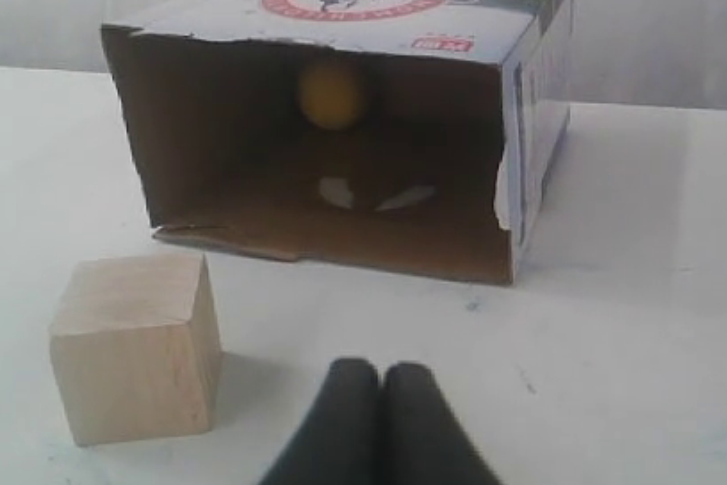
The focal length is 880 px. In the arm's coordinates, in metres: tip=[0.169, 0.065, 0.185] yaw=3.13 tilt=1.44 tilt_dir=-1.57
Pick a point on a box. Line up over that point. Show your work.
Box: at (542, 91)
Spot straight below the gripper: below the picture
Gap right in the picture ≈ 0.085 m
Gap up in the picture ≈ 0.375 m
Picture right, in the arm's axes = (cos(yaw), sin(yaw)) = (cos(3.13), sin(3.13)) = (-1.000, 0.012)
Picture up, in the arm's axes = (-sin(yaw), cos(yaw)) = (-0.012, -1.000)
Move = gap right × picture right + gap up × picture up = 0.085 × (-1.000, 0.012) + 0.375 × (-0.012, -1.000) = (-0.090, -0.374) m
Goal = tip + move = (0.169, 0.065) + (-0.090, -0.374) = (0.079, -0.309) m
Length of the move = √((-0.090)² + (-0.374)²) = 0.385 m
Lined up already (within 0.02 m)? 0.385 ≥ 0.02, so no
